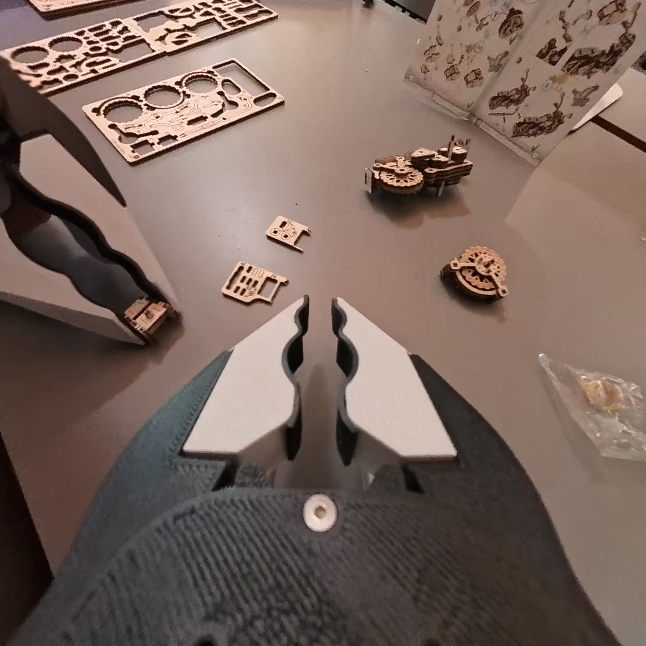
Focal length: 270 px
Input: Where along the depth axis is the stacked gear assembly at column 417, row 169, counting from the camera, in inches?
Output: Its depth is about 9.0 inches.
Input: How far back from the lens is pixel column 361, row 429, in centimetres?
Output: 6.9 centimetres.
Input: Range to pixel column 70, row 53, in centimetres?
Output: Roughly 28.5 centimetres from the viewpoint.
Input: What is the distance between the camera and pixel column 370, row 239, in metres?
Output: Maybe 0.218 metres.
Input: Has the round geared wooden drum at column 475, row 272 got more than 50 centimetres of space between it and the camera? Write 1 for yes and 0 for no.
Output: 0
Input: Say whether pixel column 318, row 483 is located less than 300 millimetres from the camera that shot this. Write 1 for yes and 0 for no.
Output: 1
